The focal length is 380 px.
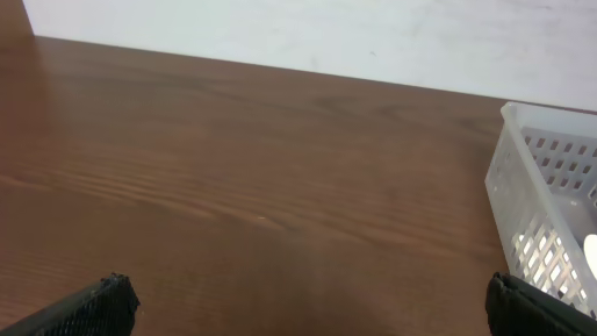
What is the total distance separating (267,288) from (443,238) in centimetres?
16.5

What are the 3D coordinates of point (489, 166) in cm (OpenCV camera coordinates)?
(22.4, -0.1, 43.5)

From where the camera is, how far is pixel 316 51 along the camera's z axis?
59.7 centimetres

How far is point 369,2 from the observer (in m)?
0.54

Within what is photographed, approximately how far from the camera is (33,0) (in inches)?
24.54

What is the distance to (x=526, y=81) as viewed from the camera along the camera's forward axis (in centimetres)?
57.0

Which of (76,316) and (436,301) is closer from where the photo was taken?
(76,316)

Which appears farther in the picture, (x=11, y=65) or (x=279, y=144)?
(x=11, y=65)

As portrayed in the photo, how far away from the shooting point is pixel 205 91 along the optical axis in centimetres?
53.8

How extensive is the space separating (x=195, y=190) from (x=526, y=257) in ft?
0.95

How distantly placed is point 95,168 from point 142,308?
183 millimetres

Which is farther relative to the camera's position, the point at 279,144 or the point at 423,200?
the point at 279,144

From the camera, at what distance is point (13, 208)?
336 mm

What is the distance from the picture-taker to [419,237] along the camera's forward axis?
33.8 cm

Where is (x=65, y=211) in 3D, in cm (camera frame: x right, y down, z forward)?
(-20.6, 3.8, 33.7)

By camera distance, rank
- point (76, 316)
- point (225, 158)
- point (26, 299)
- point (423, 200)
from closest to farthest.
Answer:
point (76, 316)
point (26, 299)
point (423, 200)
point (225, 158)

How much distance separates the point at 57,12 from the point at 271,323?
64.5 centimetres

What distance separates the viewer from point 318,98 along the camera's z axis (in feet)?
1.79

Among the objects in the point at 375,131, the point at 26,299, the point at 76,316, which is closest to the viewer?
the point at 76,316

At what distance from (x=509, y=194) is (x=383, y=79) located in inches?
12.82

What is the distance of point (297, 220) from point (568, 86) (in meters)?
0.50

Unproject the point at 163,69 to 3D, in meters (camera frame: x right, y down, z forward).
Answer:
(-0.211, -0.154, 0.590)

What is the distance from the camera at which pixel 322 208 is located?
0.36 meters
